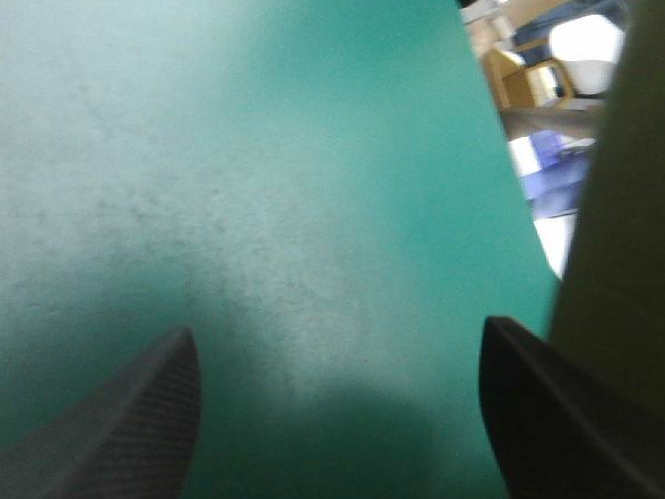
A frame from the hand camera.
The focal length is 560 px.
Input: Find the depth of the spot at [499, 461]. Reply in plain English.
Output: The distance between the lens and the spot at [499, 461] is 4.4 inches.
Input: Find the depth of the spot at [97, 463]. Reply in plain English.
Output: The distance between the lens and the spot at [97, 463] is 3.0 inches.
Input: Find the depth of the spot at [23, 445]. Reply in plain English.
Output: The distance between the lens and the spot at [23, 445] is 3.0 inches.
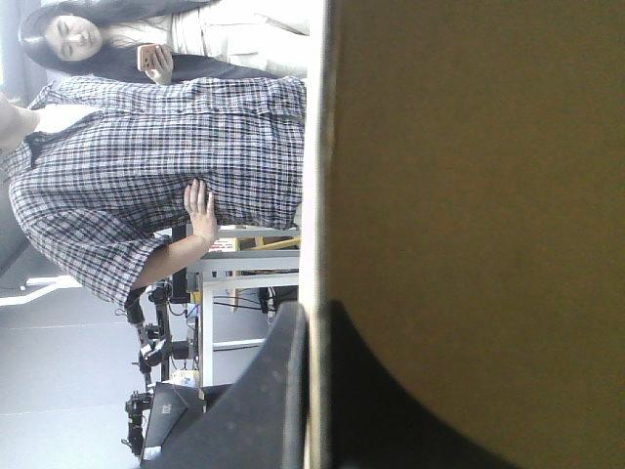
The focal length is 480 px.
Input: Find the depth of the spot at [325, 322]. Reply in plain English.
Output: The distance between the lens and the spot at [325, 322] is 4.0 inches.
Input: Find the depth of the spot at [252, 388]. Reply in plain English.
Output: The distance between the lens and the spot at [252, 388] is 3.2 inches.
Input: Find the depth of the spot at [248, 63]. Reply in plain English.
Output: The distance between the lens and the spot at [248, 63] is 71.3 inches.
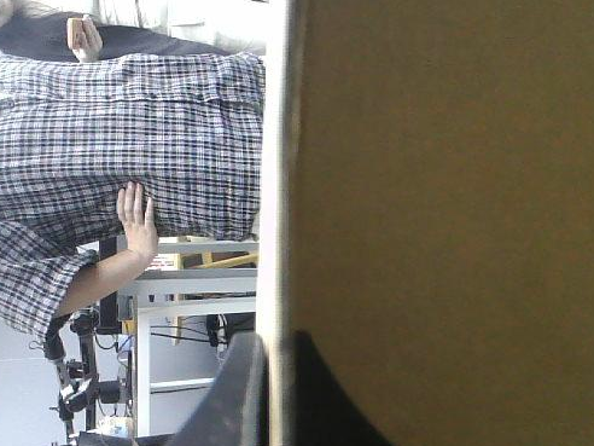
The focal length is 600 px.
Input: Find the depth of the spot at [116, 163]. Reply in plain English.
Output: The distance between the lens and the spot at [116, 163] is 37.9 inches.
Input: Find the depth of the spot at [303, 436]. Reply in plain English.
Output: The distance between the lens and the spot at [303, 436] is 3.1 inches.
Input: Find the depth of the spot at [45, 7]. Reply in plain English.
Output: The distance between the lens and the spot at [45, 7] is 66.1 inches.
